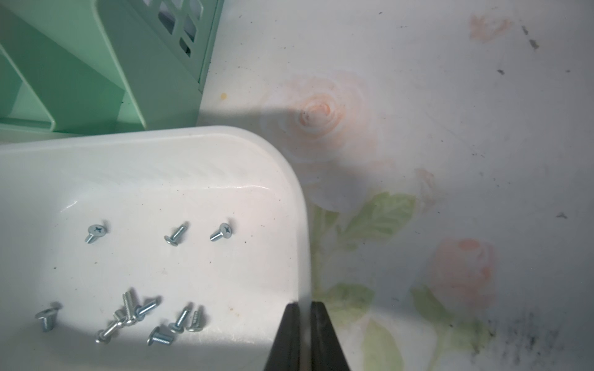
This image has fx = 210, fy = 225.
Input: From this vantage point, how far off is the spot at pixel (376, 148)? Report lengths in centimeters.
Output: 16.6 centimeters.
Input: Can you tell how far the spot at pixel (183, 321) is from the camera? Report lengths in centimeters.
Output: 16.4 centimeters.
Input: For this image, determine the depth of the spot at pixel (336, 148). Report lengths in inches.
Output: 6.7 inches.
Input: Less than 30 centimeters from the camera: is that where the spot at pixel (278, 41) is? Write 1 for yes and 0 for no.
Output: 1
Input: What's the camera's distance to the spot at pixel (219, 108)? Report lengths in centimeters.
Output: 19.1 centimeters.
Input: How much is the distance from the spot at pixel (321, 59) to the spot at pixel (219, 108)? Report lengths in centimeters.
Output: 10.1 centimeters.
